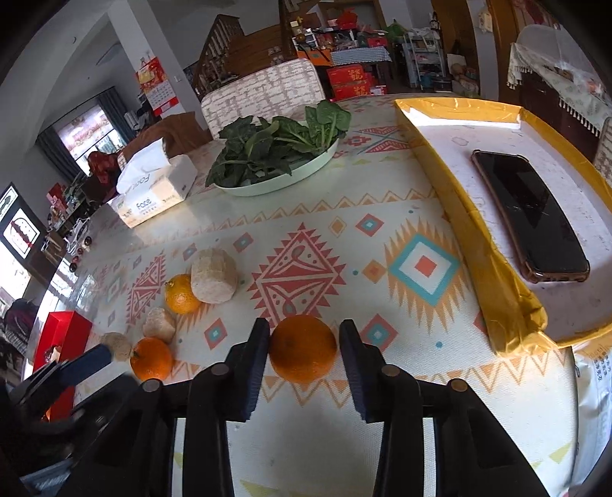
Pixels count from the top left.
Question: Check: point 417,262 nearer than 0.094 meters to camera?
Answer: No.

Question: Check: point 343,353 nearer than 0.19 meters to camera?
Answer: Yes.

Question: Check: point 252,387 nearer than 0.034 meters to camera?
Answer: No.

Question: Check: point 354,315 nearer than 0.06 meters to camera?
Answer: No.

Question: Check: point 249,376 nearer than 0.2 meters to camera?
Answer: Yes.

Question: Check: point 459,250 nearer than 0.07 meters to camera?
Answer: No.

